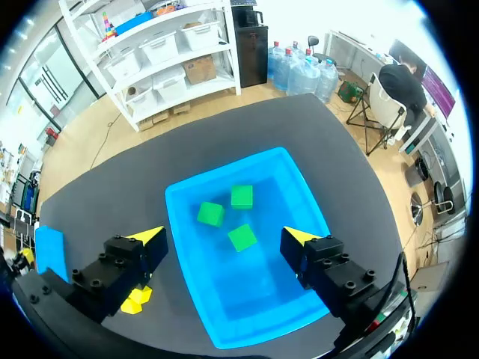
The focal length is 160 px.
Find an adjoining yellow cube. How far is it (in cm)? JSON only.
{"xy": [138, 295], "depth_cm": 16.4}
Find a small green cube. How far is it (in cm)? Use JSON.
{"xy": [243, 238], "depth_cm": 19.0}
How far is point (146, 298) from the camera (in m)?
0.17
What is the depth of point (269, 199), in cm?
24.2
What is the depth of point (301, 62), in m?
1.00
